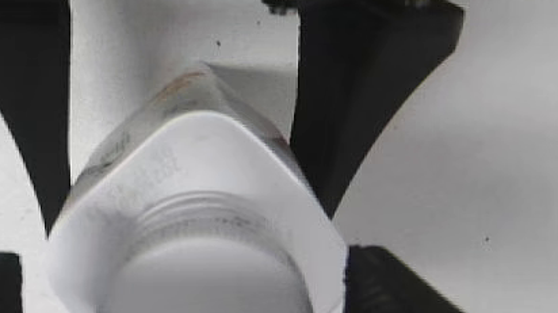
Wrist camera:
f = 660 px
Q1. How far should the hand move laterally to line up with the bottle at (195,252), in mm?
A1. Right 2 mm.

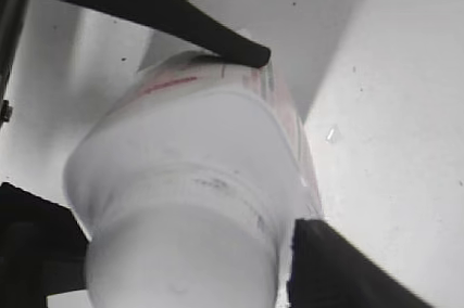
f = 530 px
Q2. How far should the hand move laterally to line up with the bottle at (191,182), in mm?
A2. Right 5 mm.

